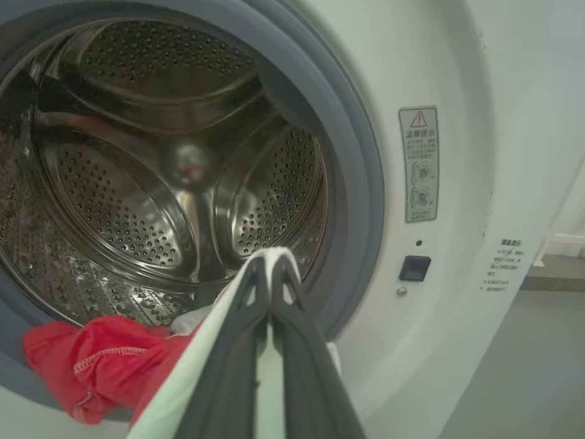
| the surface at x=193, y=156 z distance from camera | 515 millimeters. |
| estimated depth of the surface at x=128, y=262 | 552 millimeters. |
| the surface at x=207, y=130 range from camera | 494 millimeters. |
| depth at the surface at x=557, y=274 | 1453 millimeters. |
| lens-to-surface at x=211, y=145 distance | 508 millimeters. |
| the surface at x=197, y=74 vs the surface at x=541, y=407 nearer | The surface at x=197, y=74. |
